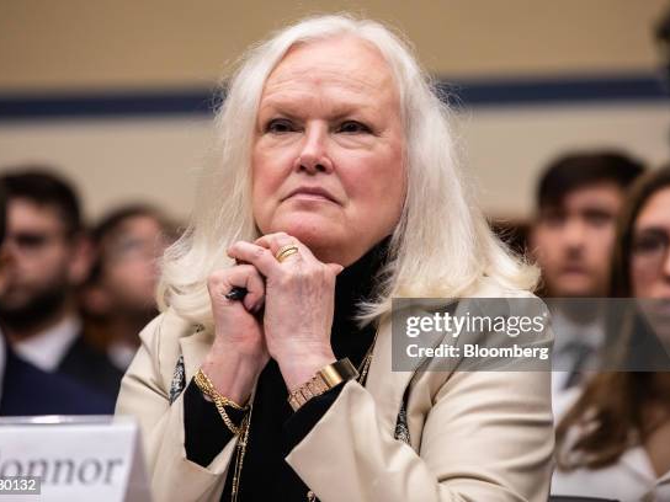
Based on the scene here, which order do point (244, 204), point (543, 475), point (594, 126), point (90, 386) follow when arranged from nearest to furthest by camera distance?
1. point (543, 475)
2. point (244, 204)
3. point (90, 386)
4. point (594, 126)

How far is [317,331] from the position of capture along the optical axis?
4.03 meters

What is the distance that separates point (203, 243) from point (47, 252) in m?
5.03

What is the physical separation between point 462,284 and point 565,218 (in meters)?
3.96

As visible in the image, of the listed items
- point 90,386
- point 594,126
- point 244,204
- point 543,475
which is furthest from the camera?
point 594,126

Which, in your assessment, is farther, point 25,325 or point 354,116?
point 25,325

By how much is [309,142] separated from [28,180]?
221 inches

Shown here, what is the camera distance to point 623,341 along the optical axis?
19.2 feet

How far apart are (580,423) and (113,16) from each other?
826 centimetres

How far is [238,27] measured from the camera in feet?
43.4

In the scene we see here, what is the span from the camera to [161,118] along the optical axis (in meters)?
13.4

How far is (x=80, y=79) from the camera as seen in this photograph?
1359 centimetres

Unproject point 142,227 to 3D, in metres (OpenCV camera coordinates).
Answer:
(-0.83, -0.10, 10.50)

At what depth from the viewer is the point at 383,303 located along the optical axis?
4.38m

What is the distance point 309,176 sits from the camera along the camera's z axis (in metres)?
4.39

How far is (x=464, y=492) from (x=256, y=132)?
1.14 metres

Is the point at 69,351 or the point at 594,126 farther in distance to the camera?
the point at 594,126

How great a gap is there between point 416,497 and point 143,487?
1.51ft

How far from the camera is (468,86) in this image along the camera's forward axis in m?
12.9

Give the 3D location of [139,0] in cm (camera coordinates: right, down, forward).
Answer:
(-107, -138, 1345)

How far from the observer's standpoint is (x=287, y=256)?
164 inches

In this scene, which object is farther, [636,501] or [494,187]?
[494,187]

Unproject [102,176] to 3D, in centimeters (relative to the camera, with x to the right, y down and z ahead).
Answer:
(-128, -41, 1347)
